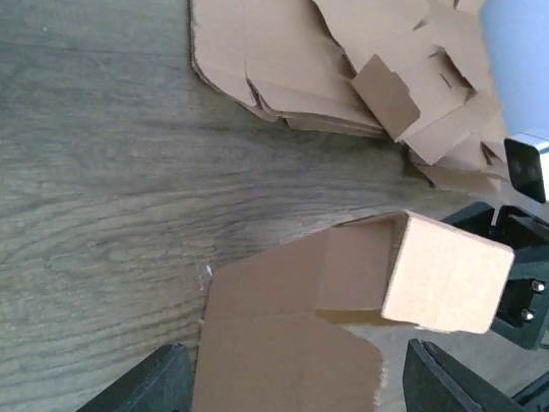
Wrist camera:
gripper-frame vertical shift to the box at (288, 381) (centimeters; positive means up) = -10
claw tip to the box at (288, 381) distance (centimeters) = 13
